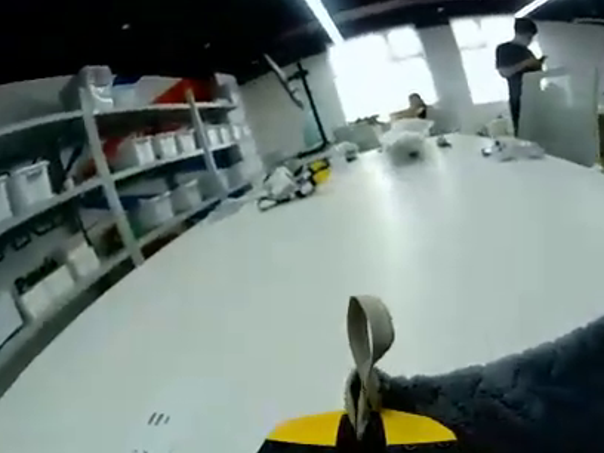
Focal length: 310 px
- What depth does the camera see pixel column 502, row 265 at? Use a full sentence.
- Along the camera's viewing axis, pixel column 502, row 265 is 0.8 feet out.
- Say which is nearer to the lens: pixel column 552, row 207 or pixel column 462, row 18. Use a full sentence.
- Pixel column 552, row 207 and pixel column 462, row 18 differ in depth, and the closer of them is pixel column 552, row 207.
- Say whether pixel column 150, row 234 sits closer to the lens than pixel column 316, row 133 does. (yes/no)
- no
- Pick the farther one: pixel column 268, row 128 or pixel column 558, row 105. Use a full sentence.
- Checking pixel column 268, row 128 against pixel column 558, row 105, the farther from the camera turns out to be pixel column 268, row 128.
